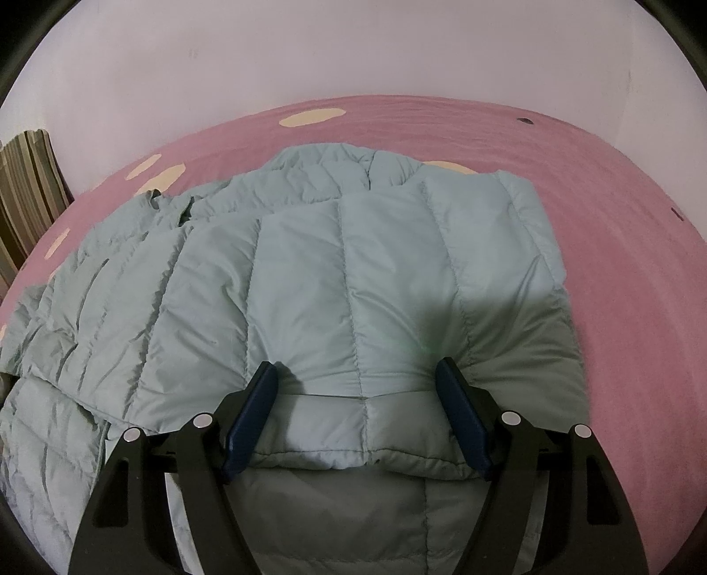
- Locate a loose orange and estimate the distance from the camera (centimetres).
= no loose orange visible
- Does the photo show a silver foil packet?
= no
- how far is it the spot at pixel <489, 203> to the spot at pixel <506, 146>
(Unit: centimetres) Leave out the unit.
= 19.5
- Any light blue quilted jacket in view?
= yes
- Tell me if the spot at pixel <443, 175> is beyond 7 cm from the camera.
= yes
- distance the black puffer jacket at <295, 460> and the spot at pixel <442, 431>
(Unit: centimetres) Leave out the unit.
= no black puffer jacket in this image
